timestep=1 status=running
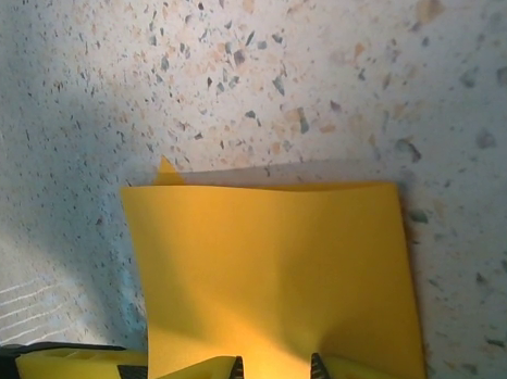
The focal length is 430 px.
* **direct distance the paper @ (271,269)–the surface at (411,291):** 3.3 centimetres
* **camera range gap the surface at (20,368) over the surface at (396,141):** 8.6 centimetres
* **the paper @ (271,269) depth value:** 9.3 centimetres
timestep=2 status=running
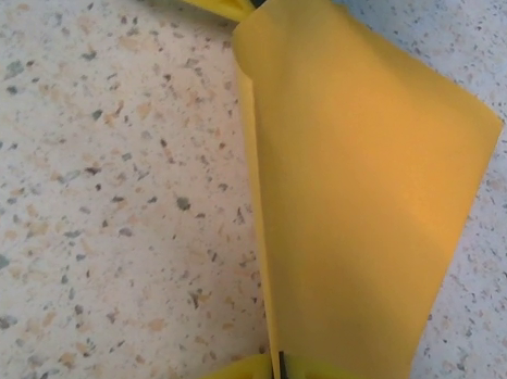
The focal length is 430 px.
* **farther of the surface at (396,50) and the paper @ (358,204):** The surface at (396,50)
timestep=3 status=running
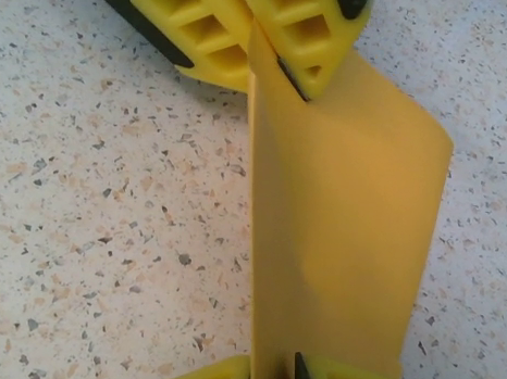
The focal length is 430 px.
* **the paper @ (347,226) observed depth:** 14.0 centimetres
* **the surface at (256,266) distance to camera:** 9.4 centimetres
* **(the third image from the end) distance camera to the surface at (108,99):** 14.0 centimetres
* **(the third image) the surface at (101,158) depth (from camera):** 13.5 centimetres
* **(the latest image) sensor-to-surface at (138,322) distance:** 11.2 centimetres
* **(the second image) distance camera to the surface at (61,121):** 10.6 centimetres
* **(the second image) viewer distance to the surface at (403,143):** 14.9 centimetres
